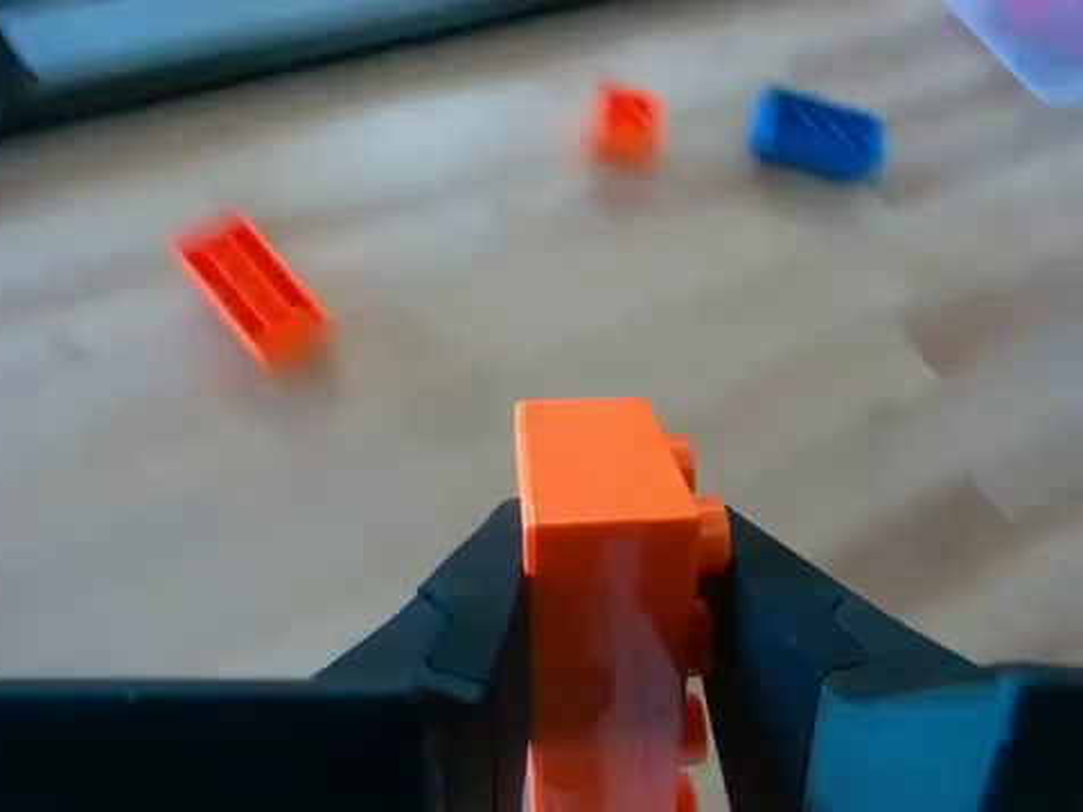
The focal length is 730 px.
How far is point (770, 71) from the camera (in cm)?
42.5
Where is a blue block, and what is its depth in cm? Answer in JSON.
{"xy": [817, 136], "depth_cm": 37.8}
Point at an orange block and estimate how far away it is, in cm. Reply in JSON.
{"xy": [269, 307], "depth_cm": 29.4}
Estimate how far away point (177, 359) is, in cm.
30.1
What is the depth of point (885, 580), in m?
0.302
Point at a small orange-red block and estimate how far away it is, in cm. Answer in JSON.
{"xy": [626, 136], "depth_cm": 36.0}
